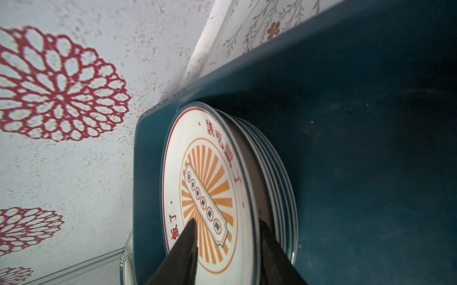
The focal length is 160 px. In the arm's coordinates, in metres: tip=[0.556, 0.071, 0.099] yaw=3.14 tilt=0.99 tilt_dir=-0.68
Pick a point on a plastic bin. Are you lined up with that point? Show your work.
Plastic bin: at (364, 129)
Spot straight below the gripper: (287, 203)
Offset right in the image ≈ 0.056 m
Offset up in the image ≈ 0.056 m
Image right, in the arm's axes = (cos(yaw), sin(yaw)) = (cos(3.14), sin(3.14)) = (-1.000, 0.002)
Image up, in the arm's axes = (-sin(yaw), cos(yaw)) = (-0.002, -1.000)
Move = offset right · image right + offset up · image up = 0.056 · (-1.000, 0.002) + 0.056 · (-0.002, -1.000) = (-0.056, -0.056) m
Goal = tip + move = (0.556, 0.071) + (-0.056, -0.056) = (0.500, 0.015) m
Distance to move = √((-0.056)² + (-0.056)²) = 0.079 m
Lined up (within 0.02 m)? 0.079 ≥ 0.02, so no
